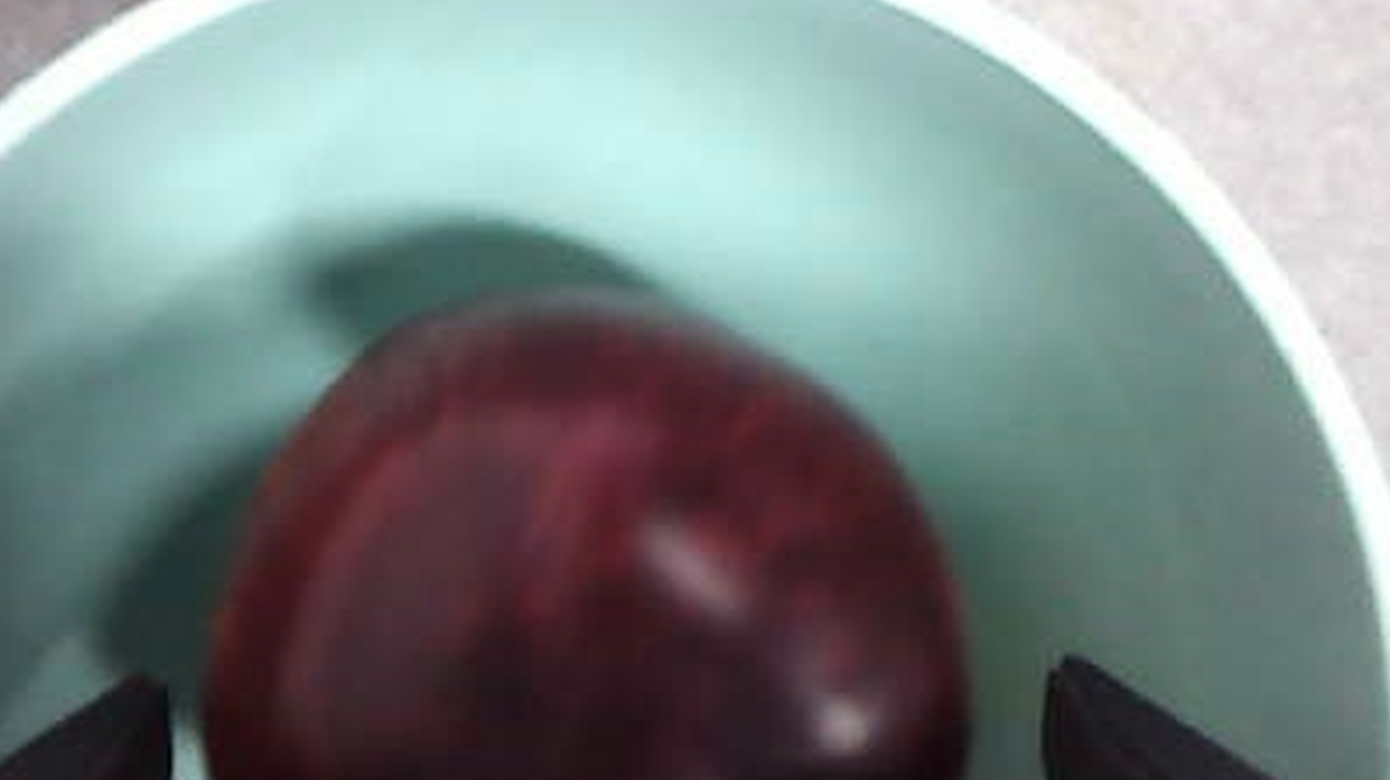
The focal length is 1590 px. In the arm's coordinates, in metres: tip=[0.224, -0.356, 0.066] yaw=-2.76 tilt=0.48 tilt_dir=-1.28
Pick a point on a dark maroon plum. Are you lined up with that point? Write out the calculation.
Dark maroon plum: pixel (589, 543)
Where the gripper would land: (627, 713)
Error right in the image ≈ -0.003 m
Error up in the image ≈ 0.013 m
Image right, in the arm's axes = (cos(yaw), sin(yaw)) = (cos(-2.76), sin(-2.76)) = (-0.928, -0.372)
Image up, in the arm's axes = (-sin(yaw), cos(yaw)) = (0.372, -0.928)
Move = error right · image right + error up · image up = -0.003 · (-0.928, -0.372) + 0.013 · (0.372, -0.928) = (0.008, -0.011) m
Goal = tip + move = (0.224, -0.356) + (0.008, -0.011) = (0.232, -0.367) m
Length of the move = √(0.008² + (-0.011)²) = 0.014 m
Lined up (within 0.02 m)? 0.014 < 0.02, so yes
